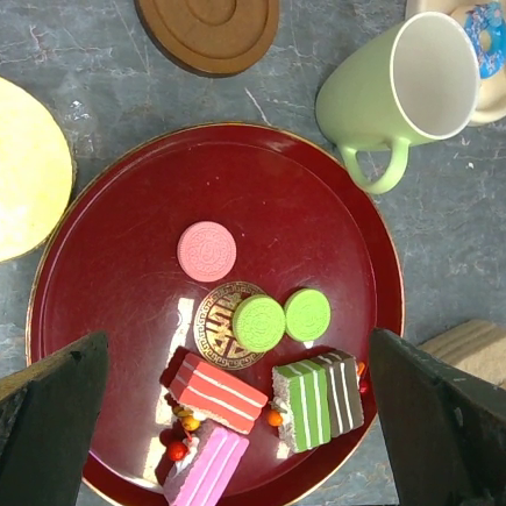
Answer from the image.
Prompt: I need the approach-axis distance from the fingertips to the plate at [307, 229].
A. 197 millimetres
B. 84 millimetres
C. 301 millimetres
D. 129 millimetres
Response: A.

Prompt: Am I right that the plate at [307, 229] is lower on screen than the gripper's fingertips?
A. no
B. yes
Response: A.

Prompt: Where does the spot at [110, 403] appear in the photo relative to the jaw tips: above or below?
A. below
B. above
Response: A.

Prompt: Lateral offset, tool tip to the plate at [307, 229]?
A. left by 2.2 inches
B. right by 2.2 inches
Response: B.

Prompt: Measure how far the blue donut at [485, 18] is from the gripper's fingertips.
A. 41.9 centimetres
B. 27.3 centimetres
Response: A.

